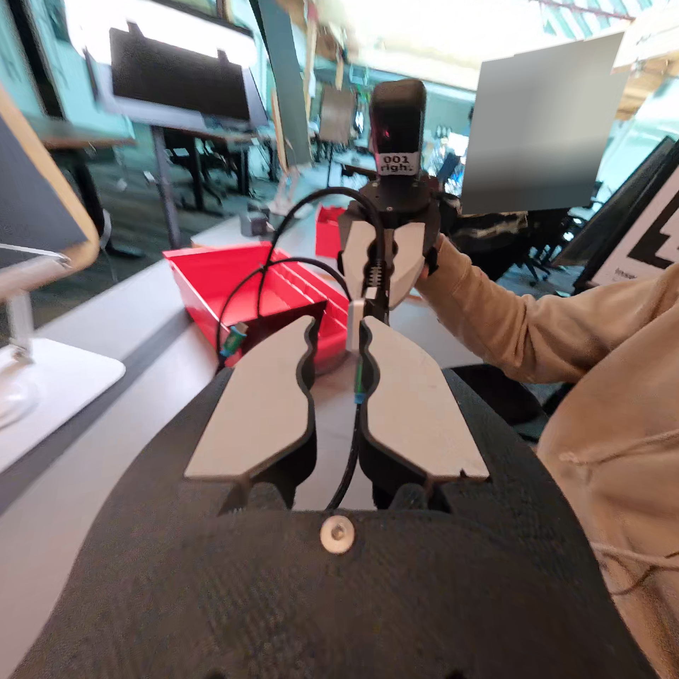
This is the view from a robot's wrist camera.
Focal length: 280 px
**How far is the spot at pixel (545, 280) from where the picture was taken in centimetres?**
approx. 327.8 centimeters

**How far is the spot at pixel (516, 402) from where the picture was taken in centimetres?**
approx. 48.0 centimeters

**How far is the spot at pixel (274, 354) from where the picture was taken in centimetres?**
approx. 10.0 centimeters

**How far is the spot at pixel (81, 434) from where the picture was taken in centimetres?**
approx. 33.3 centimeters

**How far is the spot at pixel (378, 277) from where the picture was taken in centimetres?**
approx. 24.6 centimeters

